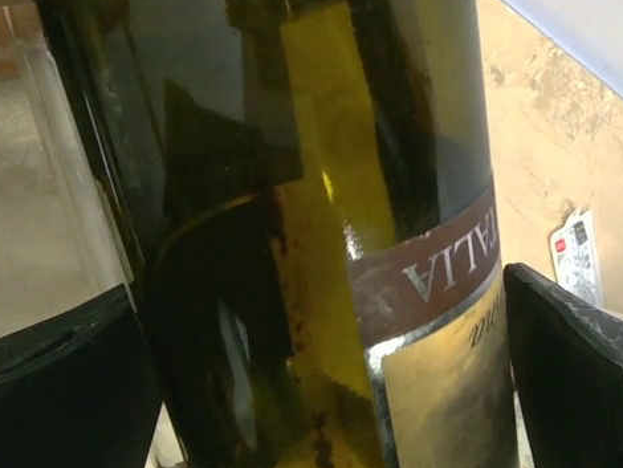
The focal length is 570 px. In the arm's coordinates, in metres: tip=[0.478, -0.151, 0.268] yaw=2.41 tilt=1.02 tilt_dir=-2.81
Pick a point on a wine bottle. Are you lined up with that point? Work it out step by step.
Wine bottle: pixel (330, 122)
Going straight down, the gripper lands at: (98, 221)
Error right in the image ≈ -0.044 m, ignoring height (the point only appears right of the landing spot because of the viewpoint)
Error up in the image ≈ 0.032 m
Image right, in the arm's axes = (cos(yaw), sin(yaw)) = (cos(2.41), sin(2.41)) = (-0.744, 0.668)
Image up, in the arm's axes = (-sin(yaw), cos(yaw)) = (-0.668, -0.744)
Move = error right × image right + error up × image up = -0.044 × (-0.744, 0.668) + 0.032 × (-0.668, -0.744) = (0.011, -0.053) m
Target = tip + move = (0.478, -0.151) + (0.011, -0.053) = (0.489, -0.204) m
Length of the move = √(0.011² + (-0.053)²) = 0.054 m
Lined up (within 0.02 m)? 0.054 ≥ 0.02, so no
